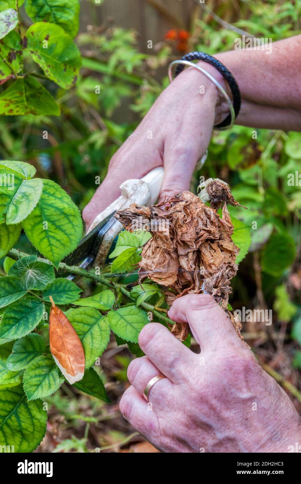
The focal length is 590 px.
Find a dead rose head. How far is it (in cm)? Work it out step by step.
Pixel: (189, 244)
Edges: (179, 193), (237, 328)
Apparent size = √((237 − 179)² + (328 − 193)²) = 147 px
Actual size ≈ 9.5 cm
Depth = focal length × actual size / apparent size = 590 × 9.5 / 147 = 38.1 cm
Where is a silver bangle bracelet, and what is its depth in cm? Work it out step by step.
Pixel: (211, 79)
Edges: (179, 59), (234, 114)
Apparent size = √((234 − 179)² + (114 − 59)²) = 78 px
Actual size ≈ 6.7 cm
Depth = focal length × actual size / apparent size = 590 × 6.7 / 78 = 50.7 cm
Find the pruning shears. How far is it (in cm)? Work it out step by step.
Pixel: (112, 225)
Edges: (67, 278), (161, 166)
Apparent size = √((161 − 67)² + (278 − 166)²) = 146 px
Actual size ≈ 10.6 cm
Depth = focal length × actual size / apparent size = 590 × 10.6 / 146 = 42.8 cm
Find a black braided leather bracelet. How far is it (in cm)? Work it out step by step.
Pixel: (224, 74)
Edges: (194, 52), (238, 112)
Apparent size = √((238 − 194)² + (112 − 52)²) = 74 px
Actual size ≈ 6.5 cm
Depth = focal length × actual size / apparent size = 590 × 6.5 / 74 = 51.8 cm
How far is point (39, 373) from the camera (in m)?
0.375
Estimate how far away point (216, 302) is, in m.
0.379
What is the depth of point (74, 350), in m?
0.370
